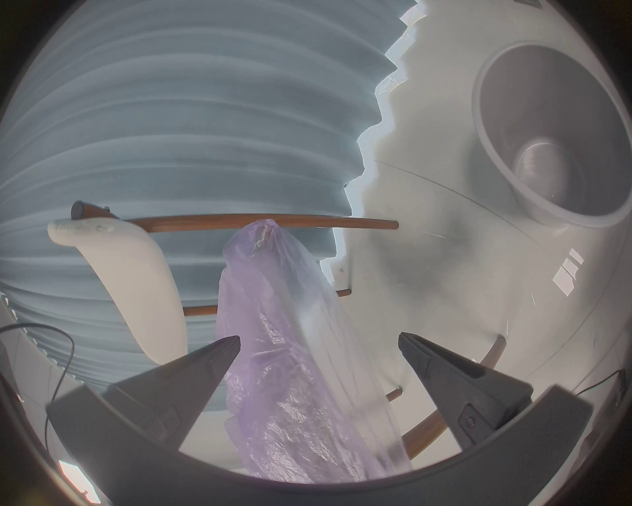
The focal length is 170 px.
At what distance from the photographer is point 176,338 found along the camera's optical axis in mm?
360

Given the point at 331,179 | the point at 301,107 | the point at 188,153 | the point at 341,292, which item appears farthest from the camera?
the point at 341,292

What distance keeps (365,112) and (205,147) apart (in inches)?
19.84

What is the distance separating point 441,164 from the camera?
0.357 meters

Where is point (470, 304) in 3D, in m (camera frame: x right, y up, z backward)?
(0.362, -0.120, -0.307)

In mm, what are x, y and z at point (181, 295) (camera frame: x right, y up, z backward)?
(-559, -173, -588)

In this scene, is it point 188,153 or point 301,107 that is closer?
point 188,153

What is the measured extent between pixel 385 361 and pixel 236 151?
838 millimetres

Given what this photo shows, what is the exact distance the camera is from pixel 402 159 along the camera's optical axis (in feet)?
1.533

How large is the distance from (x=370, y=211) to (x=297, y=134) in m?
0.367

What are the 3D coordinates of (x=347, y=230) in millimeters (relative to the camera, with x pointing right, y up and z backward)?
(134, 100, -734)

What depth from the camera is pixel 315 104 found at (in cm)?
42.8

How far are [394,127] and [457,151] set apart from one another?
0.254m

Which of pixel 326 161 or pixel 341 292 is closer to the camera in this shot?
pixel 326 161

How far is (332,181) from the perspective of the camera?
25.75 inches

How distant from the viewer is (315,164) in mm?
517

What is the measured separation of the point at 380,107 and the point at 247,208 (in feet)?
2.066

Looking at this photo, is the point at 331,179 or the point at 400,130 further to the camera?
the point at 331,179

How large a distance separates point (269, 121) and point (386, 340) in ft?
2.647

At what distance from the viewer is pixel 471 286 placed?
12.15 inches

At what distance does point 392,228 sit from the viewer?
499mm

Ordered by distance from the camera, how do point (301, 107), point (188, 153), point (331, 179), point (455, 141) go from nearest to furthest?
point (455, 141)
point (188, 153)
point (301, 107)
point (331, 179)

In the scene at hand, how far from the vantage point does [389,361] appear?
1.689 feet
